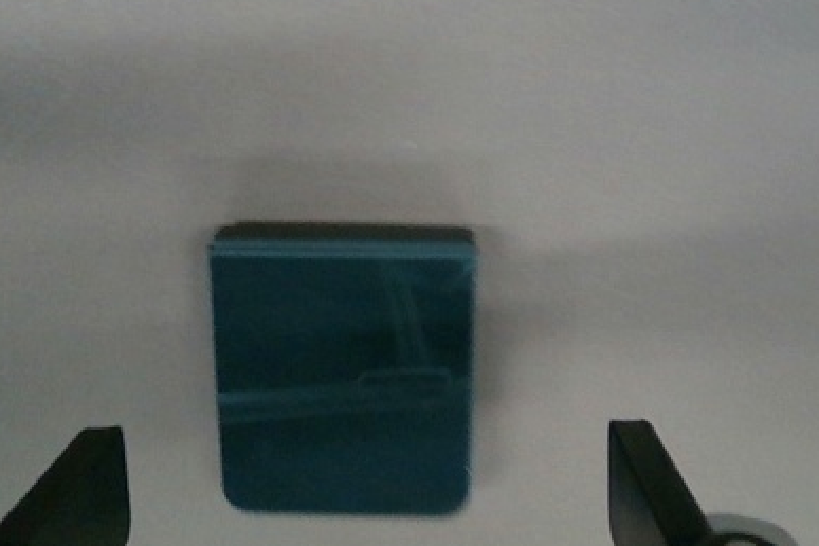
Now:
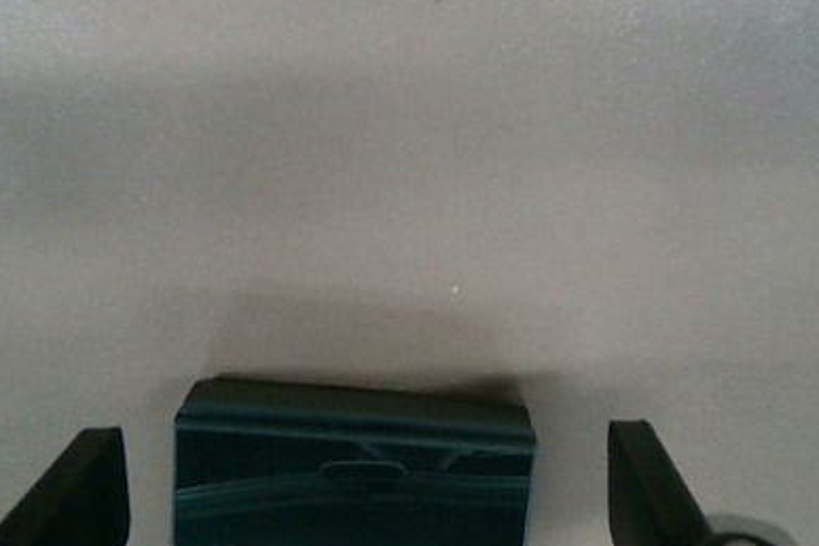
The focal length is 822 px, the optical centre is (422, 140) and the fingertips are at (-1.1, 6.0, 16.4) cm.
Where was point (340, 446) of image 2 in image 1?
[334, 263]
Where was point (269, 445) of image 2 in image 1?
[280, 265]
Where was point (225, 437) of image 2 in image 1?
[250, 260]
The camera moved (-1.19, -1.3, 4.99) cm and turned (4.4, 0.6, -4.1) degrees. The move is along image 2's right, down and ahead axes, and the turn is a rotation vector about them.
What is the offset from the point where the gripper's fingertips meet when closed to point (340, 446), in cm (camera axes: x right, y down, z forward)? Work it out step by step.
Match in image 1: (334, 263)
Lens distortion: small
Without the rotation = (334, 263) rotated by (-4.4, -0.6, 4.1) degrees = (313, 321)
Parallax in y = 321 − 446 = -125 px
Pixels from centre = 321 − 140 = 181 px
Depth = (focal length × move down − pixels from centre × move ahead) / parallax = (822 × (-1.3) − 181 × 4.99) / (-125) = (-1068.6 − 903.19) / (-125) = -1971.79 / (-125) = 15.8 cm
Right of the camera = (x − centre x) × depth / focal length = (340 − 422) × 15.8 / 822 = -1.6 cm
Down from the camera = (y − centre y) × depth / focal length = (446 − 140) × 15.8 / 822 = 5.9 cm
From the fingertips = (right, down, depth) − fingertips = (-1.6, 5.9, 15.8) − (-1.1, 6.0, 16.4) = (-0.5, -0.1, -0.6) cm
Is that point where the fingertips would close? yes
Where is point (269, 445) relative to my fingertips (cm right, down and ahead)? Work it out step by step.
Match in image 1: (280, 265)
Lens distortion: small
Without the rotation = (280, 265) rotated by (-4.4, -0.6, 4.1) degrees = (258, 320)
Parallax in y = 320 − 445 = -125 px
Pixels from centre = 320 − 140 = 180 px
Depth = (focal length × move down − pixels from centre × move ahead) / parallax = (822 × (-1.3) − 180 × 4.99) / (-125) = (-1068.6 − 898.2) / (-125) = -1966.8 / (-125) = 15.7 cm
Right of the camera = (x − centre x) × depth / focal length = (269 − 422) × 15.7 / 822 = -2.9 cm
Down from the camera = (y − centre y) × depth / focal length = (445 − 140) × 15.7 / 822 = 5.8 cm
From the fingertips = (right, down, depth) − fingertips = (-2.9, 5.8, 15.7) − (-1.1, 6.0, 16.4) = (-1.8, -0.2, -0.7) cm
Is that point where the fingertips would close? yes
